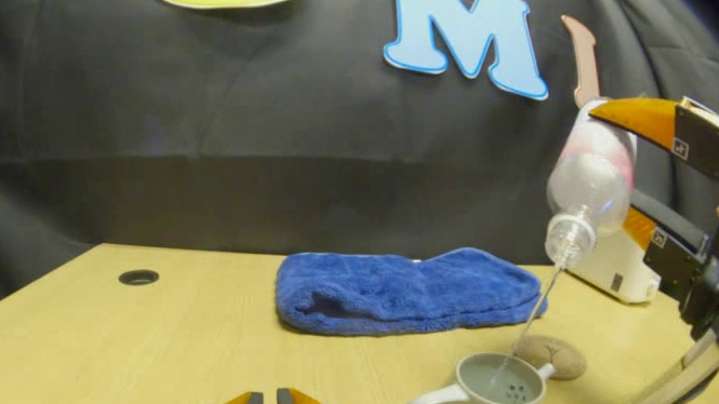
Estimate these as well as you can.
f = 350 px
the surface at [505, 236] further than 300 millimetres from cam yep
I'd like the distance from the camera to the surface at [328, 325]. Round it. 33 centimetres
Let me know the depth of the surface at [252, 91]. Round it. 52 centimetres
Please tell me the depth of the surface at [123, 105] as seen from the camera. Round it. 46 centimetres
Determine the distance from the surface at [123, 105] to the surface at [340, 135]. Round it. 37 centimetres
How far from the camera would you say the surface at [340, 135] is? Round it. 57 centimetres
